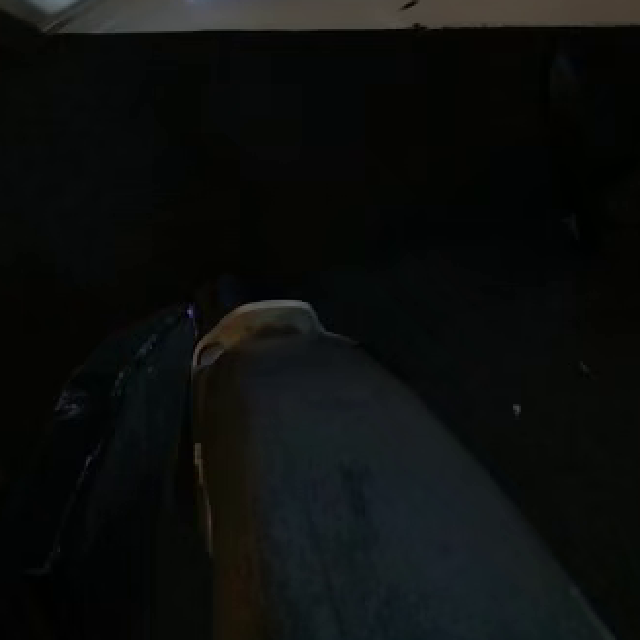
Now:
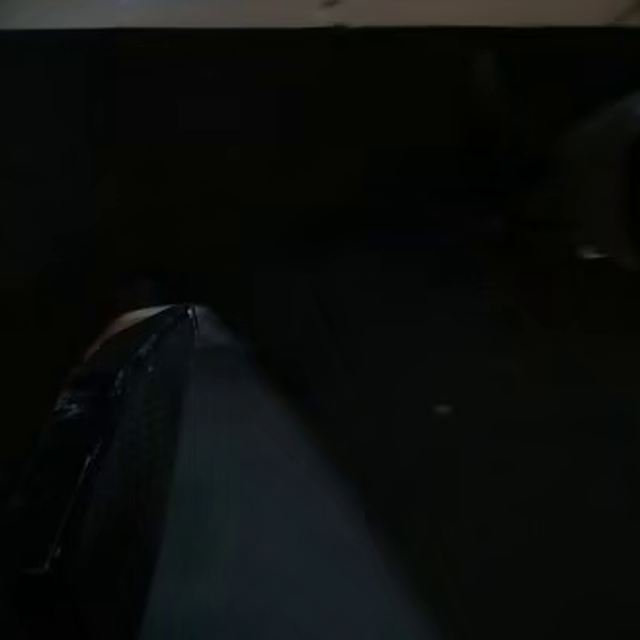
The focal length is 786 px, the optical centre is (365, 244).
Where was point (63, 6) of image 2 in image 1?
[152, 11]
